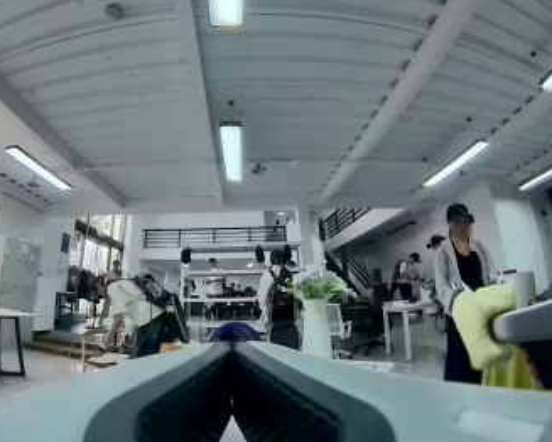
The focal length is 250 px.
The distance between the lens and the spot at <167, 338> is 2.032 m.
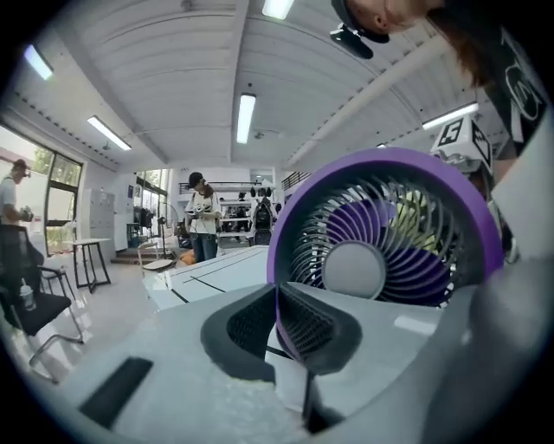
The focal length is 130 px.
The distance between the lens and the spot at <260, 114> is 2.080 m.
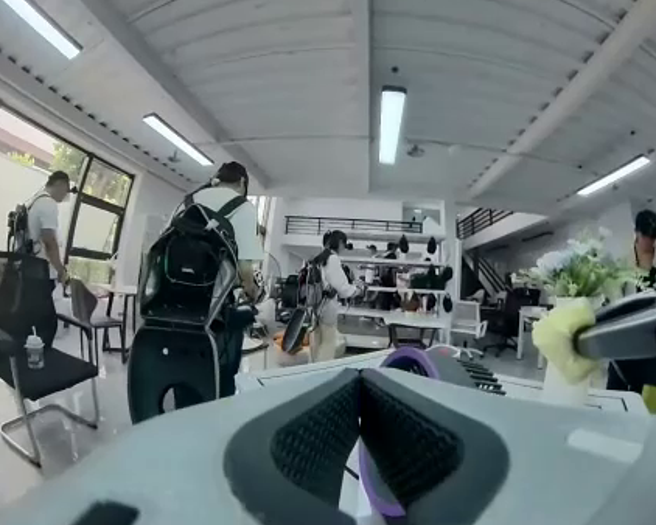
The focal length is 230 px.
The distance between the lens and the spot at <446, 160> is 2.983 m.
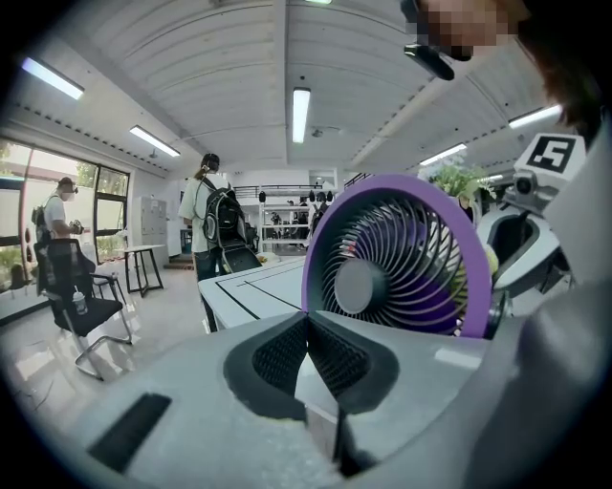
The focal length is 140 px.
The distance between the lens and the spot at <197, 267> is 0.949 m.
